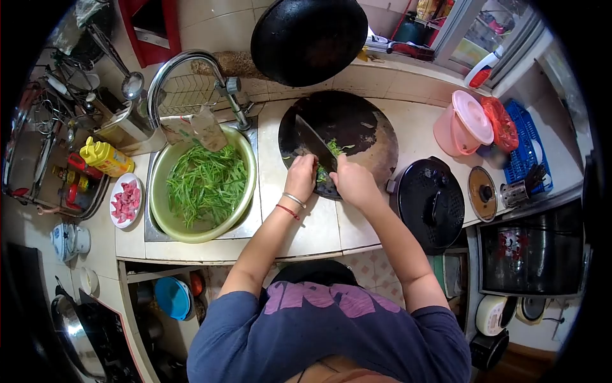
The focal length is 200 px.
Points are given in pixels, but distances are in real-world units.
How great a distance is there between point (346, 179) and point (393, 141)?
28.2cm

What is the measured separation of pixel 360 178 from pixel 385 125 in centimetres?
29.1

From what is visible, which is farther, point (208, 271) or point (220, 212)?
point (208, 271)

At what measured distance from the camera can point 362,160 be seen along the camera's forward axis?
49.2 cm

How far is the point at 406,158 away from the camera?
1.740 feet

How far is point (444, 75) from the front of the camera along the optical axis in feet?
1.45

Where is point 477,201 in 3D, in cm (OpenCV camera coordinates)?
(67.5, 1.0, 50.5)

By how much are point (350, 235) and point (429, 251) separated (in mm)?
243

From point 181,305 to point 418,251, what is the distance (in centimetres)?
122.5

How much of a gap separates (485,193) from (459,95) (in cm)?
40.0

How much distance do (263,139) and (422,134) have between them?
0.54 m

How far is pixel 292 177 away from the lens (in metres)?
0.42

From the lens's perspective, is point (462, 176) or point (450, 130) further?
point (462, 176)

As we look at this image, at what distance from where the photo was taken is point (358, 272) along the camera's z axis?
4.301ft

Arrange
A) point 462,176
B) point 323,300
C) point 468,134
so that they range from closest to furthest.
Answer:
point 323,300
point 468,134
point 462,176

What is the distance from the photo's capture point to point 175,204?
0.56 meters

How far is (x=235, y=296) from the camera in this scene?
28.3 cm

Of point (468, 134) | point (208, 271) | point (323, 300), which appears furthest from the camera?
point (208, 271)

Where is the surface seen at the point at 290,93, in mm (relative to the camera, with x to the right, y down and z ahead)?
(-28, -334, 558)

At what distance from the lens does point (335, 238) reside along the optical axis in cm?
48.7

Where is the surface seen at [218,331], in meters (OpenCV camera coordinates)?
(-0.104, 0.172, 0.195)

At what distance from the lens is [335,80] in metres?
0.52
